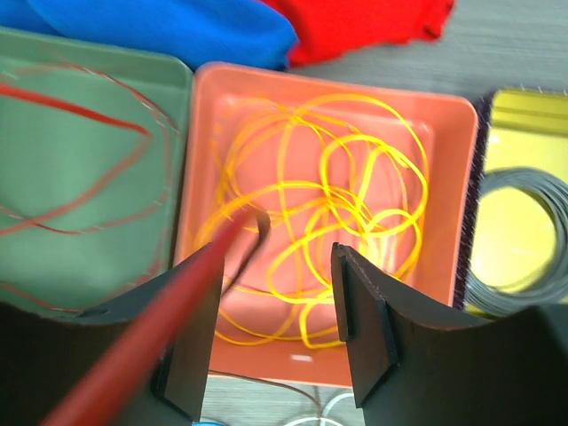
Determine whether the orange tray located at 442,120 lies to the right or left of the gripper in image coordinates.
Answer: right
Toward the blue cloth located at 200,31 in the image: is the green tray located at 56,151 moved up or down?
Answer: up
Does the red cloth located at 332,27 lie more than 0.088 meters away from the gripper's fingertips in a direct line?
Answer: yes
